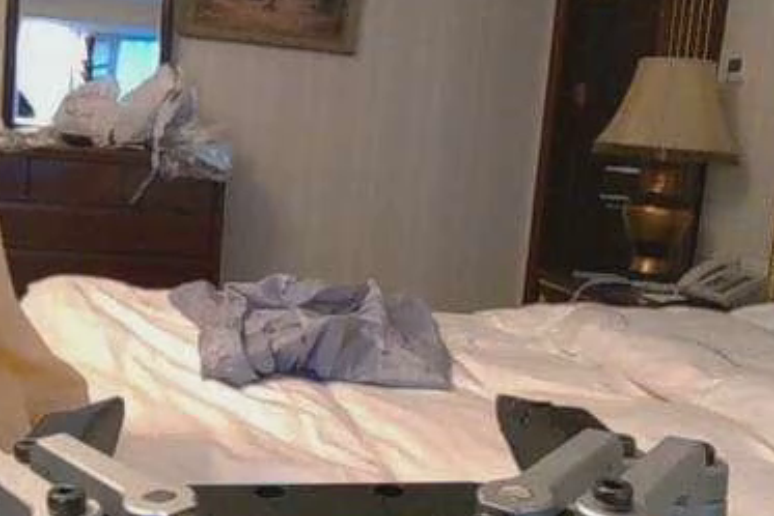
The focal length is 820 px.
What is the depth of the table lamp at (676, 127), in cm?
258.9
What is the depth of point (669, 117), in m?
2.55
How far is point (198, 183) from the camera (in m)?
3.22
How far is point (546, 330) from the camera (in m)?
1.75
